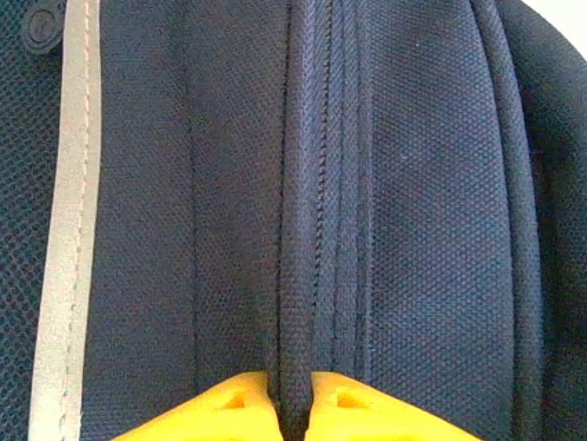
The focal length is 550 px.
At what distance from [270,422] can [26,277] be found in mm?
69

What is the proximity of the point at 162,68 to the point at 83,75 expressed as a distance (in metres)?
0.018

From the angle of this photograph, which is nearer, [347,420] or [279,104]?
[347,420]

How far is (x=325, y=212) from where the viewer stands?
9.3cm

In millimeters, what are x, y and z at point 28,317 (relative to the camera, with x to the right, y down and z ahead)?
(-55, 20, 113)

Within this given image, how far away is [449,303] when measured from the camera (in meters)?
0.113

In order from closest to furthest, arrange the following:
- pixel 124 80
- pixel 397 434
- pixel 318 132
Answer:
pixel 397 434, pixel 318 132, pixel 124 80

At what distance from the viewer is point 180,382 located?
110mm

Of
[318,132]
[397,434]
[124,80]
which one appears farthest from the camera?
[124,80]

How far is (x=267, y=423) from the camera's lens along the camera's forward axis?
7.3 centimetres

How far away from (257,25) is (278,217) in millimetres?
37

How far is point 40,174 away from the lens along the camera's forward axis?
0.393ft

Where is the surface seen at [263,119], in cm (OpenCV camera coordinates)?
(-0.5, -1.8, 9.8)

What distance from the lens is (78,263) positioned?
0.112 meters

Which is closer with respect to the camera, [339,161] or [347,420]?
[347,420]

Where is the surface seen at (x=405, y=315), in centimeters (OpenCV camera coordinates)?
(2.2, 1.9, 11.0)

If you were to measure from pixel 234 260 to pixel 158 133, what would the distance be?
35mm

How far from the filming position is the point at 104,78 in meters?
0.119

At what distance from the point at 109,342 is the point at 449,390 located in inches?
2.73

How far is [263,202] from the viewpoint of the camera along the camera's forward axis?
0.097 meters

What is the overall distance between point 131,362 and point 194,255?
0.98 inches

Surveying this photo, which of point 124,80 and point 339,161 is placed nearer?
point 339,161

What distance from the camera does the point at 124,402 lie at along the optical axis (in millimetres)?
109
